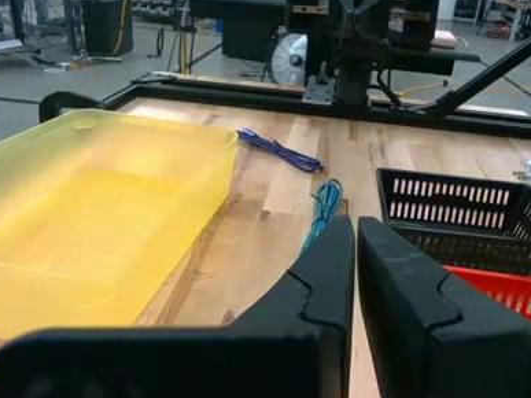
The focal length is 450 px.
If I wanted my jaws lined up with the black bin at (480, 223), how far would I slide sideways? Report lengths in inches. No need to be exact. The left-right offset of the black bin at (480, 223) with respect to the end effector is 6 in right.
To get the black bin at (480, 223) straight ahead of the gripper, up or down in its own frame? For pointing at the black bin at (480, 223), the required vertical shift in gripper coordinates is down.
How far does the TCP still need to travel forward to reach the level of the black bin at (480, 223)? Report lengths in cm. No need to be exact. Measured along the approach axis, the fingertips are short of the black bin at (480, 223) by 32 cm.
